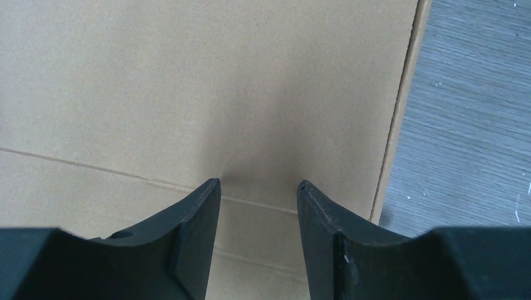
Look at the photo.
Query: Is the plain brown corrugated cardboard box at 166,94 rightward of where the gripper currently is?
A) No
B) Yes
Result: A)
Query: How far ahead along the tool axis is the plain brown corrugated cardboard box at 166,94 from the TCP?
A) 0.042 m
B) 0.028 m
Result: A)
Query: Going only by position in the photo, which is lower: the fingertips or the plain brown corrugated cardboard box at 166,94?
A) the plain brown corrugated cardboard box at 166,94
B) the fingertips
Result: B)
